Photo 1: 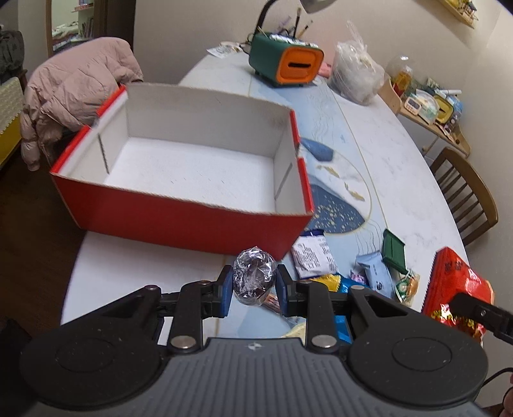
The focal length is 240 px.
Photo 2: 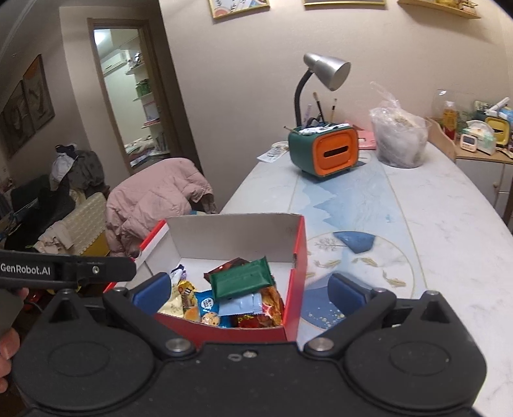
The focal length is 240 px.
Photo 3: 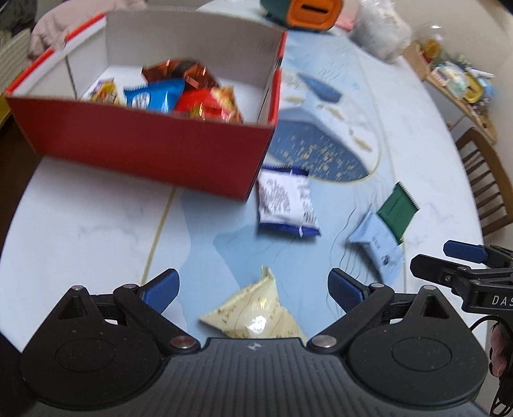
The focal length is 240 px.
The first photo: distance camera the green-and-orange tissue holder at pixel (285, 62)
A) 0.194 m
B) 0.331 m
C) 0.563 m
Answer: C) 0.563 m
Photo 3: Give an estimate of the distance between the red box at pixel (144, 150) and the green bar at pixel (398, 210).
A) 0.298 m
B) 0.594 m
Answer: A) 0.298 m
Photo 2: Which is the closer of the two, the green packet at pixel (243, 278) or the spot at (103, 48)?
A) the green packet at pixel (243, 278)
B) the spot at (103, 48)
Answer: A) the green packet at pixel (243, 278)
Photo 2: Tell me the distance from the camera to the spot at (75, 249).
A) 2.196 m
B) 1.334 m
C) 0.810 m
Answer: B) 1.334 m
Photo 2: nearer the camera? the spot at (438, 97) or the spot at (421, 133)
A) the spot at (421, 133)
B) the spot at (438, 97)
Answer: A) the spot at (421, 133)
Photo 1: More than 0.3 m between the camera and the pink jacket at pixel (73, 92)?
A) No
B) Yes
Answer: B) Yes
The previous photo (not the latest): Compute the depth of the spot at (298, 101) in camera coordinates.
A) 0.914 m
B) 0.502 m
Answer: A) 0.914 m
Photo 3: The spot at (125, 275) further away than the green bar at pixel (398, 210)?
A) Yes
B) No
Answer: B) No
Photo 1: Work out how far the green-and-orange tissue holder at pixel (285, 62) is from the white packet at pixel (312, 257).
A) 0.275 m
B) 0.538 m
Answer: B) 0.538 m
